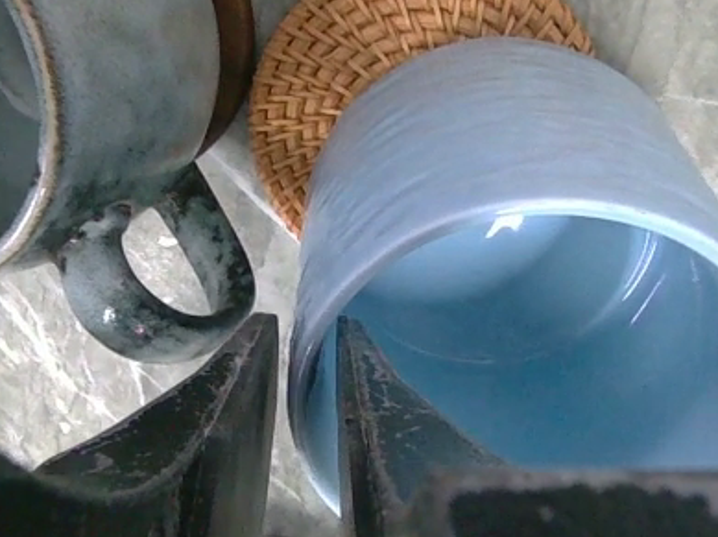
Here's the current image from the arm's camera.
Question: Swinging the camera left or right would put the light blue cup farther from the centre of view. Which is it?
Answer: Left.

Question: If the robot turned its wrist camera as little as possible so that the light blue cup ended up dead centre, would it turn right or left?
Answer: Right.

